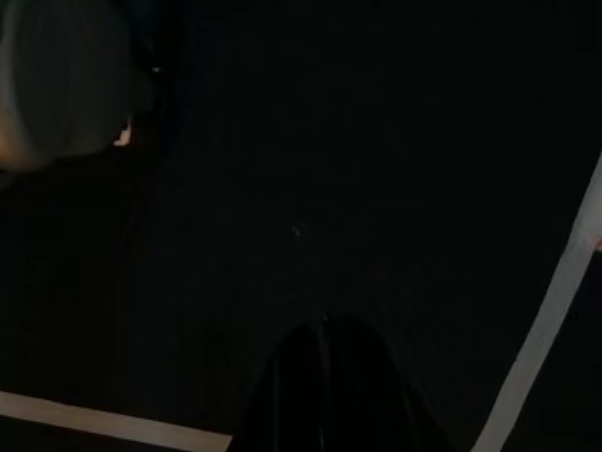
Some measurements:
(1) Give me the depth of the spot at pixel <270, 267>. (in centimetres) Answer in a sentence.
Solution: Relative to the camera, the spot at pixel <270, 267> sits at a depth of 62.8 centimetres.
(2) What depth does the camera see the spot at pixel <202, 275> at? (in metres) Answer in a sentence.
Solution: Measured from the camera, the spot at pixel <202, 275> is 0.624 metres away.
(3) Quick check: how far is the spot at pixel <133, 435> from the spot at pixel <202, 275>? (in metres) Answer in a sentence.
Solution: The segment joining the spot at pixel <133, 435> and the spot at pixel <202, 275> has a length of 0.190 metres.
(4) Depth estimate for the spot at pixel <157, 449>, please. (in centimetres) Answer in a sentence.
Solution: The z-distance from the camera to the spot at pixel <157, 449> is 67.0 centimetres.
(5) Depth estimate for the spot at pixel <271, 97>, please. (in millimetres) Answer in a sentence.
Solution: The camera is separated from the spot at pixel <271, 97> by 587 millimetres.
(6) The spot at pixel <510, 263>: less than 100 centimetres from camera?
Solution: yep
